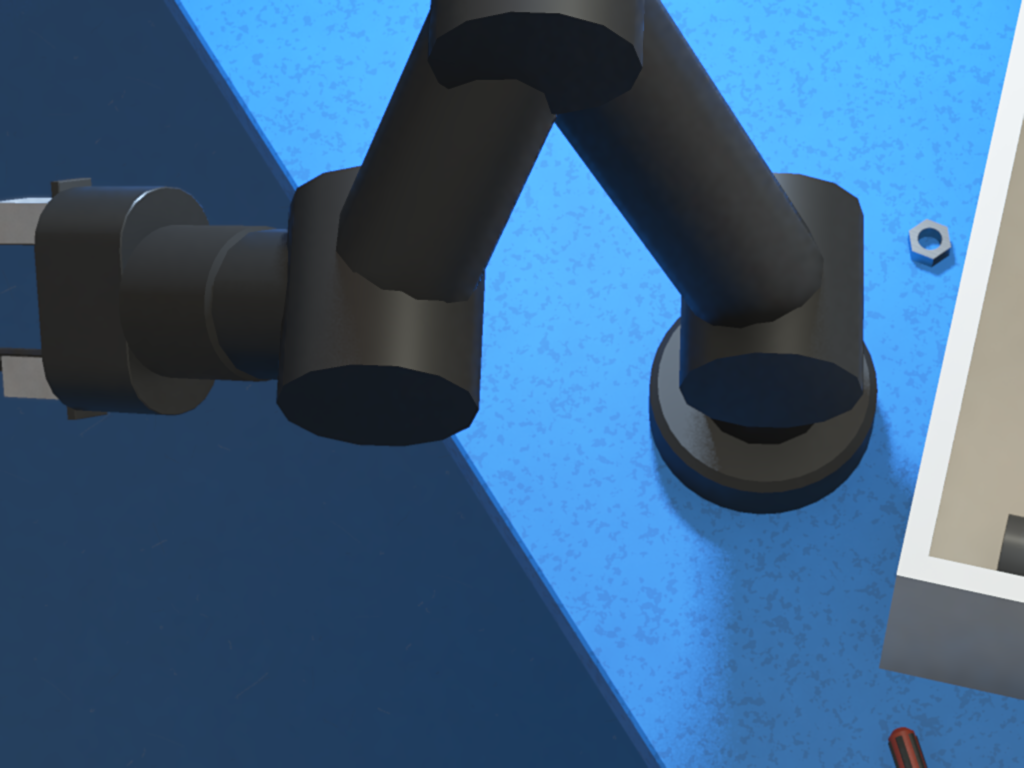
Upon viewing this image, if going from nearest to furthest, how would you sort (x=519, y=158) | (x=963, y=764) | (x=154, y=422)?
1. (x=519, y=158)
2. (x=963, y=764)
3. (x=154, y=422)

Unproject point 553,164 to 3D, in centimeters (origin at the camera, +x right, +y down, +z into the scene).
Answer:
(2.1, -11.0, 208.9)

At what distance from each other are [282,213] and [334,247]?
129.4cm

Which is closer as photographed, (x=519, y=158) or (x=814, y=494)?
(x=519, y=158)

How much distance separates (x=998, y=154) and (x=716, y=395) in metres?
0.183

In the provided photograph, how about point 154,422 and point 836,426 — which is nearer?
point 836,426

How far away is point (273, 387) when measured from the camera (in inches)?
115.75

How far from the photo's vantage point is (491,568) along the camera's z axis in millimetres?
2881

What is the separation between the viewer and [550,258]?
6.783 feet

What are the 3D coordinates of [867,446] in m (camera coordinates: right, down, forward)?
(0.172, 0.030, 2.015)

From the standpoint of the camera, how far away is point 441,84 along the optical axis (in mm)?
1642

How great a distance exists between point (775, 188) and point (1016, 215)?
28.5 cm

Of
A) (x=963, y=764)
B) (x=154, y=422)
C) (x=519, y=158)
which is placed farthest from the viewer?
(x=154, y=422)

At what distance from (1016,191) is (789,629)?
26.0 cm

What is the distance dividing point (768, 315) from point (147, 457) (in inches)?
44.30

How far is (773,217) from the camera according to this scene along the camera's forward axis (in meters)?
1.816

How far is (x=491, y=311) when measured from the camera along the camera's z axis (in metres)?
2.056

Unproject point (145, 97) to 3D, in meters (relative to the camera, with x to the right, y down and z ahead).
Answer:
(-0.267, -0.209, 3.037)

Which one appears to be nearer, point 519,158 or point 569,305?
point 519,158

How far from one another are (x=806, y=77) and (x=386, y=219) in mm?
479

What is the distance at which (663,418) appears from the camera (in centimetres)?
199.3

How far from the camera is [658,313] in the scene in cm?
205.4

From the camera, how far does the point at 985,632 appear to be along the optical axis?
6.245 feet
